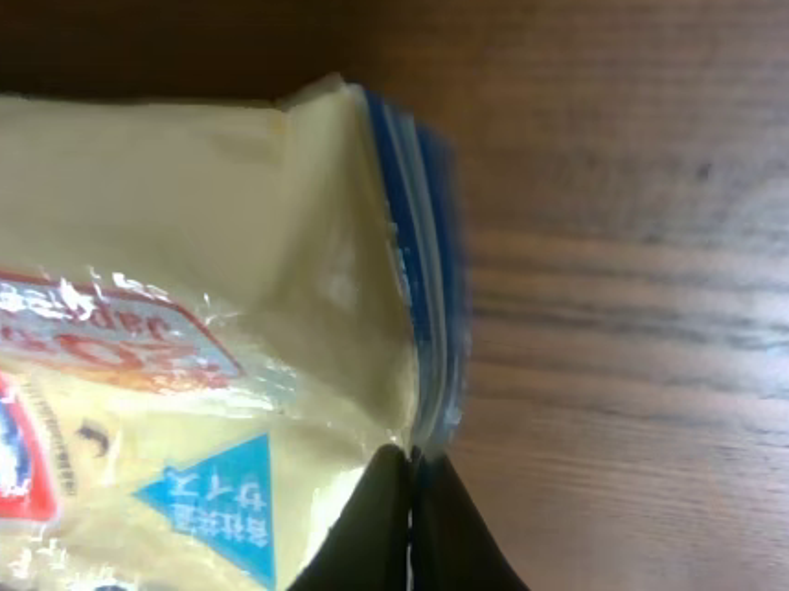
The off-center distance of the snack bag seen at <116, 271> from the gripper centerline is 4.6 cm left.
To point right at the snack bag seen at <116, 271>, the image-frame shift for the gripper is up.
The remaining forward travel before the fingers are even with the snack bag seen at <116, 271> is 1.2 cm.
